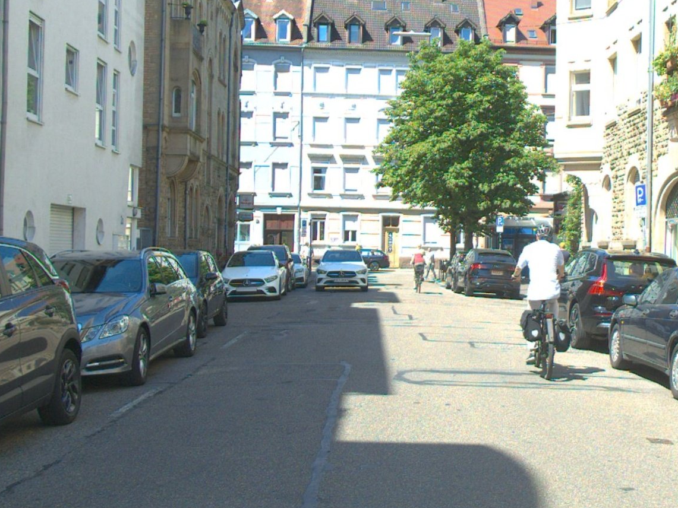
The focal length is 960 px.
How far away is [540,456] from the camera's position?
7.02 meters

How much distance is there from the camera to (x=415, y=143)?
4585 cm

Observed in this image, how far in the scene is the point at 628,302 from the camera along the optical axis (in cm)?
1218

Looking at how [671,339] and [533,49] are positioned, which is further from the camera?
[533,49]

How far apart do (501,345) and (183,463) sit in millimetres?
9238

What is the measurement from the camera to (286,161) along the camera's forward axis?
7176 cm

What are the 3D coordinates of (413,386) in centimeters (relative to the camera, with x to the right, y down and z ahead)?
(82, 139, 1055)

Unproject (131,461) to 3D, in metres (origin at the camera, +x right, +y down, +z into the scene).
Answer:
(-1.47, 1.40, 6.98)

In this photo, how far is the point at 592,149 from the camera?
3152 centimetres

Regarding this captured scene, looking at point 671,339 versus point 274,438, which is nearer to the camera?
point 274,438

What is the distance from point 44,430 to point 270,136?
64.1 m

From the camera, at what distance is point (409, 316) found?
70.9 ft

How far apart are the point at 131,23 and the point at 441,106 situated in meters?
20.1

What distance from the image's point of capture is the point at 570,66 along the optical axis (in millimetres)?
31997

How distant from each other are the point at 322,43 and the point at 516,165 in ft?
130

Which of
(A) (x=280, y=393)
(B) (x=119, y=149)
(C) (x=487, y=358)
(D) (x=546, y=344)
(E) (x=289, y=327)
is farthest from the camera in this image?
(B) (x=119, y=149)

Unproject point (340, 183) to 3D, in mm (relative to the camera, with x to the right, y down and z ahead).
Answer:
(143, -4982, 71629)

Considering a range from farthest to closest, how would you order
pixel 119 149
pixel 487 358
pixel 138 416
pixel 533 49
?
pixel 533 49 > pixel 119 149 > pixel 487 358 > pixel 138 416

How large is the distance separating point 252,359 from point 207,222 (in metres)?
32.0

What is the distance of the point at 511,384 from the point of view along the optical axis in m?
10.8

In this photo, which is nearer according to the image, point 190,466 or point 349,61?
point 190,466

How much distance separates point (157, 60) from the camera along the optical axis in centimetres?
3431

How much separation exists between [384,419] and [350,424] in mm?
309
